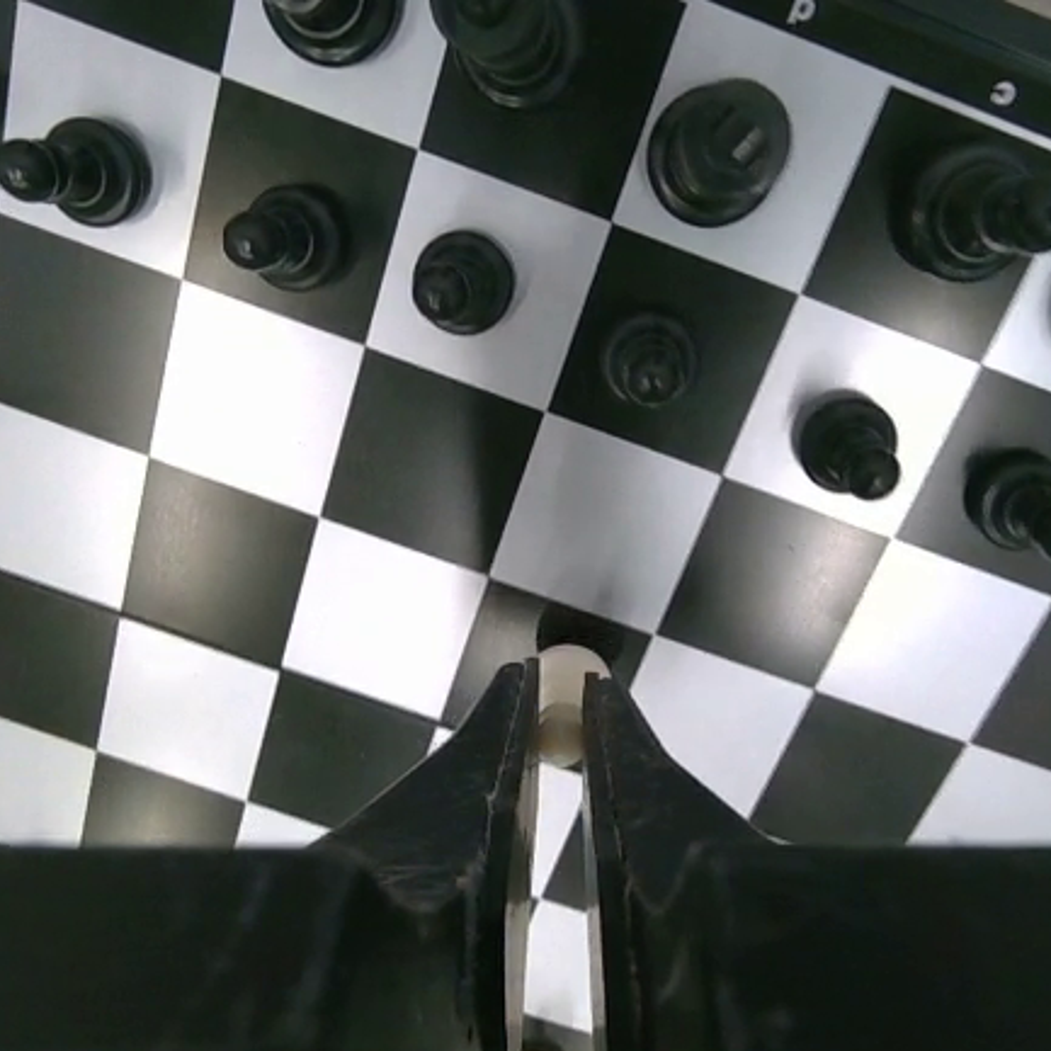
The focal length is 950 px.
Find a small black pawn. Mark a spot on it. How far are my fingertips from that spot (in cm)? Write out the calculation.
Where the fingertips would meet: pixel (558, 696), depth ≈ 14.9 cm
Small black pawn: pixel (91, 168), depth ≈ 13.9 cm
Forward = object depth - fingertip depth = 13.9 - 14.9 = -1.0 cm
Right of the fingertips ≈ -6.9 cm
Down from the fingertips ≈ -7.9 cm
Total distance = √(forward² + right² + down²) = √((-1.0)² + (-6.9)² + (-7.9)²) = 10.5 cm
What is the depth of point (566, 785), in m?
0.18
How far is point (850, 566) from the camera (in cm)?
16.5
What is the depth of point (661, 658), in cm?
17.4
